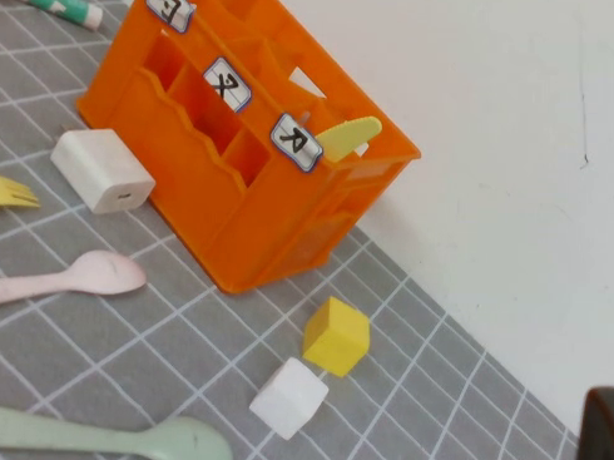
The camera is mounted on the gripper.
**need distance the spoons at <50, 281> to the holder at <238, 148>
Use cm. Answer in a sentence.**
The segment joining the spoons at <50, 281> and the holder at <238, 148> has a length of 14.8 cm.

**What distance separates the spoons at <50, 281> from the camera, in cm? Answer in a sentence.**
The camera is separated from the spoons at <50, 281> by 44.4 cm.

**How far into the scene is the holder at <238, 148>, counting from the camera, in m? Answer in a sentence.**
The distance between the lens and the holder at <238, 148> is 0.511 m.

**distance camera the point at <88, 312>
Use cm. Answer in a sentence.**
In camera coordinates, the point at <88, 312> has a depth of 45.1 cm.

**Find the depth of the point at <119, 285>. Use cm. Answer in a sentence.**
In camera coordinates, the point at <119, 285> has a depth of 46.8 cm.

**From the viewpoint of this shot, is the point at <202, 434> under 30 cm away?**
no

